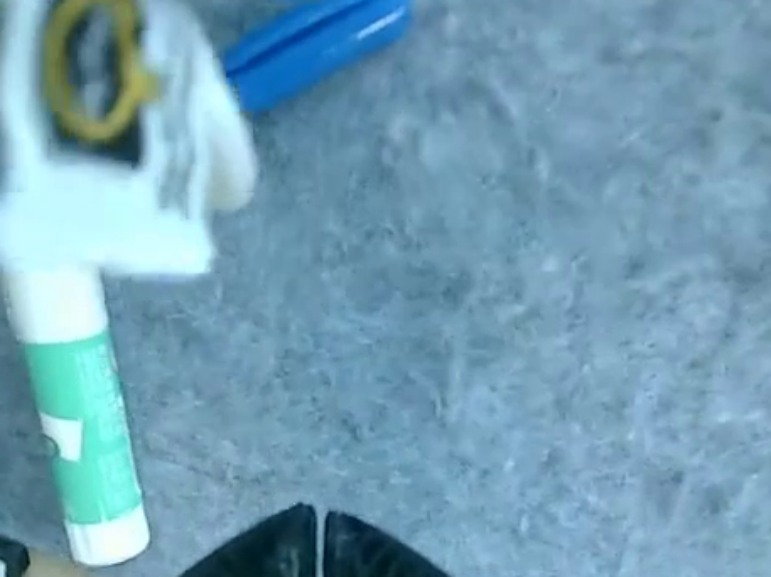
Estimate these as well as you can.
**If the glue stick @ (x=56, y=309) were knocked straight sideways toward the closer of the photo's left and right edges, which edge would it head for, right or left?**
left

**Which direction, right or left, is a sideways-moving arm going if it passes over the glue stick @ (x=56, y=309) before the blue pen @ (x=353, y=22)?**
right

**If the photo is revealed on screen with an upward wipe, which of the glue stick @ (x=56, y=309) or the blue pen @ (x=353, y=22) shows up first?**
the glue stick

